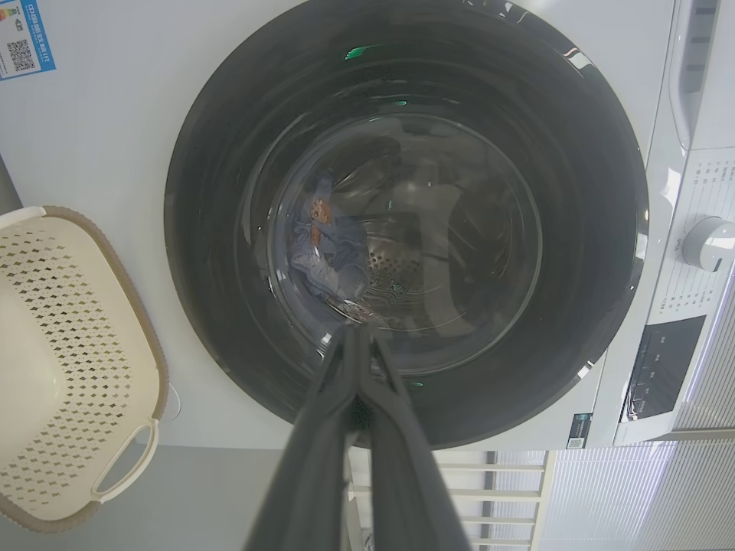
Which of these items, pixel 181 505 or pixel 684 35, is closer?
pixel 684 35

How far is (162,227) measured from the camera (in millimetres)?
430

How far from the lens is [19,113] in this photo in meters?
0.40

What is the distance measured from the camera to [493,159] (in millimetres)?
386

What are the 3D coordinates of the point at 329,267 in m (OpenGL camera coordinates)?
(-0.053, 0.010, -0.533)

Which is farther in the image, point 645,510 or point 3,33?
point 645,510

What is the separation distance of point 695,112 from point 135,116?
54.9 centimetres

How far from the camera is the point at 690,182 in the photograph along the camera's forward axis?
0.37 m

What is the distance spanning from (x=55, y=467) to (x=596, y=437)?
67.8cm

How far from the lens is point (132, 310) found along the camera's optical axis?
0.46 meters

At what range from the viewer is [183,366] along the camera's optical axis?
1.665 ft

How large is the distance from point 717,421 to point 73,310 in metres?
1.11

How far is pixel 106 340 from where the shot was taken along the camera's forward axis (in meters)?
0.47

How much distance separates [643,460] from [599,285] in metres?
0.65

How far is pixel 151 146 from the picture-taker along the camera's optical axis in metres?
0.40

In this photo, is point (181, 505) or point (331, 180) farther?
point (181, 505)

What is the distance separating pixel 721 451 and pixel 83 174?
1.19 meters

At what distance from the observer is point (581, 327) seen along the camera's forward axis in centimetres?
38.6

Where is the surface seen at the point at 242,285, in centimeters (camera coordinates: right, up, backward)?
(-13.8, -1.2, -41.7)

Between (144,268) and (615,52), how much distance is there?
21.29 inches

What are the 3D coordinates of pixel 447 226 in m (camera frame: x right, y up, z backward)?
(0.093, 0.056, -0.436)
